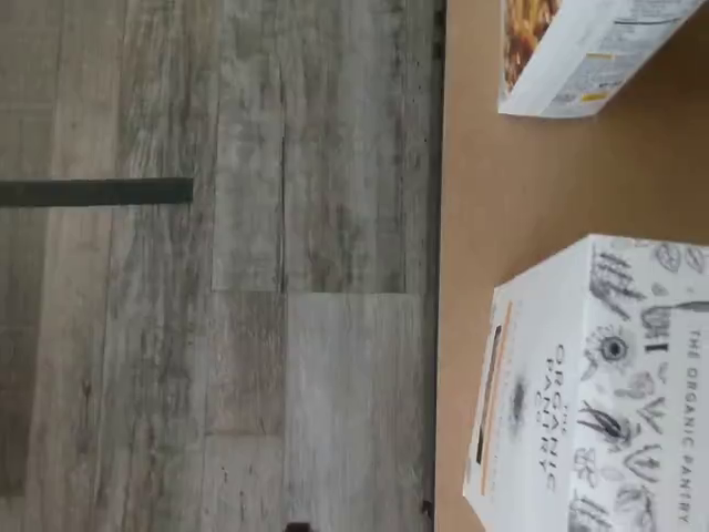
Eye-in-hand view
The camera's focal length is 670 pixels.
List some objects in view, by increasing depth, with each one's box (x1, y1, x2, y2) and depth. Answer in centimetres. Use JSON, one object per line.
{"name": "white food box", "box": [463, 235, 709, 532], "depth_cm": 20.1}
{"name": "white food box", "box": [499, 0, 703, 117], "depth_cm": 31.6}

